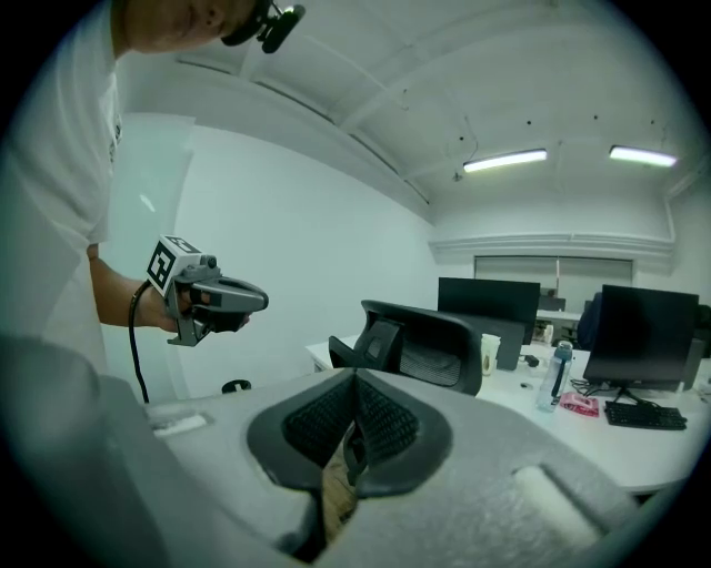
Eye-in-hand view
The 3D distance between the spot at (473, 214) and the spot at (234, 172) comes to 4.3 m.
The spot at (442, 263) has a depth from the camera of 3.8 m.
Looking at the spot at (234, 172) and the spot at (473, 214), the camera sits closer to the spot at (234, 172).
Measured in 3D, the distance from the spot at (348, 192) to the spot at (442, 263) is 2.9 m.
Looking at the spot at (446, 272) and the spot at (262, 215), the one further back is the spot at (446, 272).
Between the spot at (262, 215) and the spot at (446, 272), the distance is 3.9 m.
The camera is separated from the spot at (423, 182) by 3.4 m.
